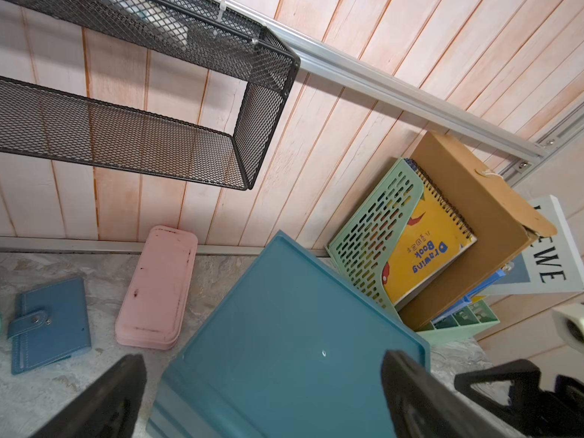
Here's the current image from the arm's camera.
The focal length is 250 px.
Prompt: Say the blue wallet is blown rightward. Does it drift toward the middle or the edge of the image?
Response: The middle

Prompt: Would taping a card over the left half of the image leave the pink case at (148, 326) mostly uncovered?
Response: No

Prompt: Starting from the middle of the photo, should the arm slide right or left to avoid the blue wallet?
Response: Right

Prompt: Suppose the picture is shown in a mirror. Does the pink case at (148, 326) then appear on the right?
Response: Yes

